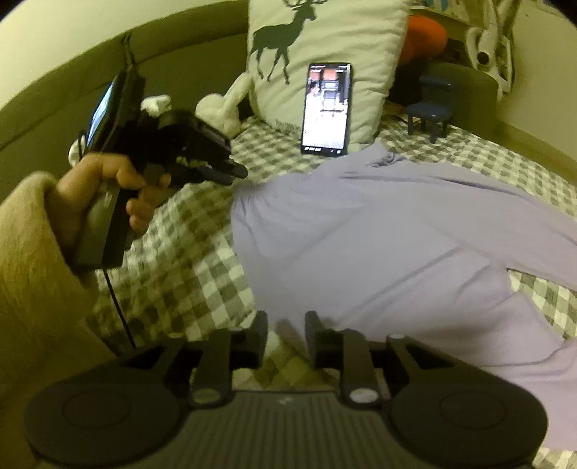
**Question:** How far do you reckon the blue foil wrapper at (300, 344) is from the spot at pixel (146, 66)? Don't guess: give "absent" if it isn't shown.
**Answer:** absent

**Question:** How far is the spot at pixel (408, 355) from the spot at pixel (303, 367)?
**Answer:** About 105 mm.

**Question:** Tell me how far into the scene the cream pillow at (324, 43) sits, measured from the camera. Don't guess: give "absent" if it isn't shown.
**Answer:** About 320 mm.

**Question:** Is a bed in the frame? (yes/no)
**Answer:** Yes.

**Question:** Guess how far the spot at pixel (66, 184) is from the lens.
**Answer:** About 143 mm.

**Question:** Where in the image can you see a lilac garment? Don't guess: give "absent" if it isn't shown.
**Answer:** (396, 253)

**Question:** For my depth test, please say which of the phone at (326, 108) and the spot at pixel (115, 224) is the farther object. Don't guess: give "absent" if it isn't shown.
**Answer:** The phone at (326, 108).

